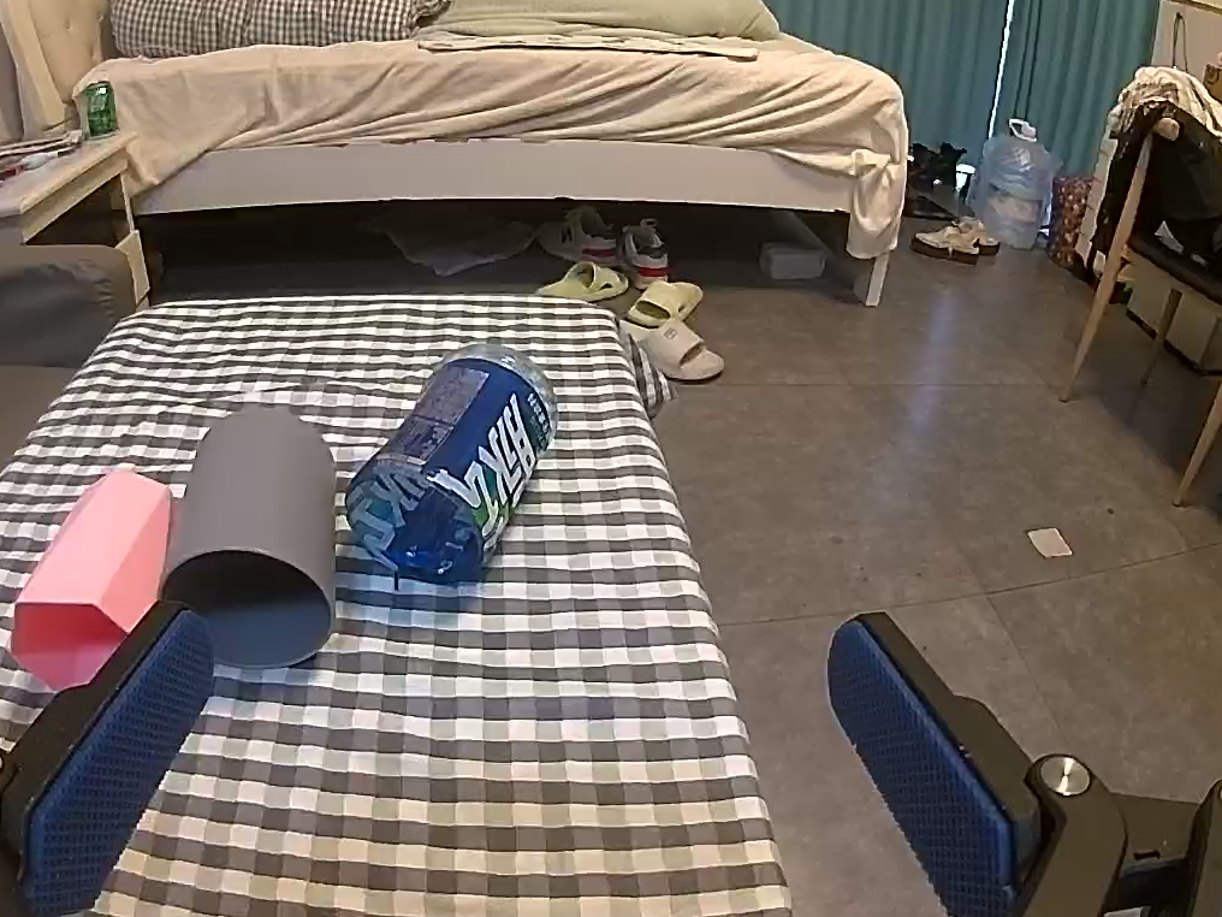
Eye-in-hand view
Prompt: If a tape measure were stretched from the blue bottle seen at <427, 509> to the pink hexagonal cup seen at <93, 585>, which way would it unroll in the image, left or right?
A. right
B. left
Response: B

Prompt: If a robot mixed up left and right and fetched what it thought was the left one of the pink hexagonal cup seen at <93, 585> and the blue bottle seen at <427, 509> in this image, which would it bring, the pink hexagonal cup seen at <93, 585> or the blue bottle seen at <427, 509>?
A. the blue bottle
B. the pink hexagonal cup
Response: A

